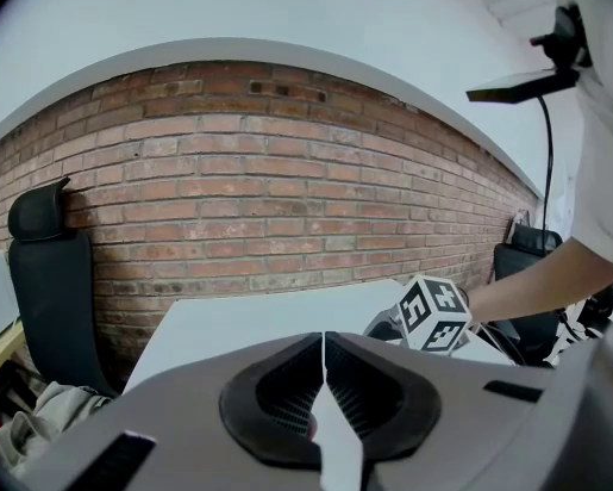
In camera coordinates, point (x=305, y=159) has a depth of 51.5 cm.
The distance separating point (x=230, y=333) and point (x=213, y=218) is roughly 31.6 cm.
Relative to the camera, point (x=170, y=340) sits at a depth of 35.2 cm.
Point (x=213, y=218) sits 49.7 cm from the camera.
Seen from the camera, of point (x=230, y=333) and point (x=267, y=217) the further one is point (x=267, y=217).
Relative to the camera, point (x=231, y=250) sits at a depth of 53.1 cm.
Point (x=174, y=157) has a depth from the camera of 42.4 cm.
